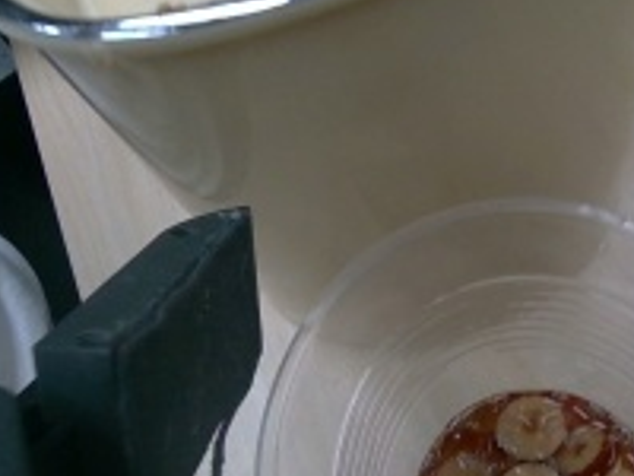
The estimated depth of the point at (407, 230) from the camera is 14 centimetres.
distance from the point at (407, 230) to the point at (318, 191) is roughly 2 centimetres
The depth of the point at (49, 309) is 32 centimetres.
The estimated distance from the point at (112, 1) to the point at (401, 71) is 7 centimetres.
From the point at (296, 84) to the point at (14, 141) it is 34 centimetres.
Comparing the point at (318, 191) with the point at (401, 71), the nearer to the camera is the point at (401, 71).
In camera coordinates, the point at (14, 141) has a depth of 40 centimetres.
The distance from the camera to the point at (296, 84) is 11 centimetres.
